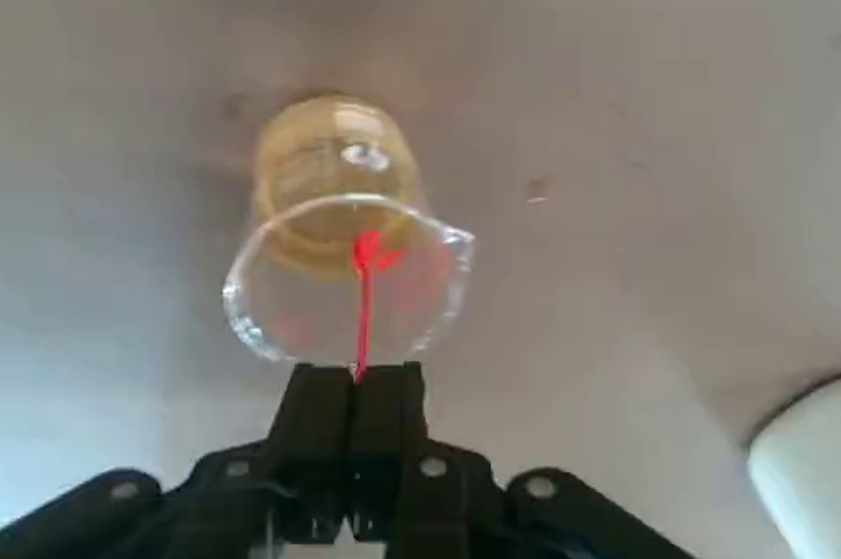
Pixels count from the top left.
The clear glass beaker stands 0.094 m high.
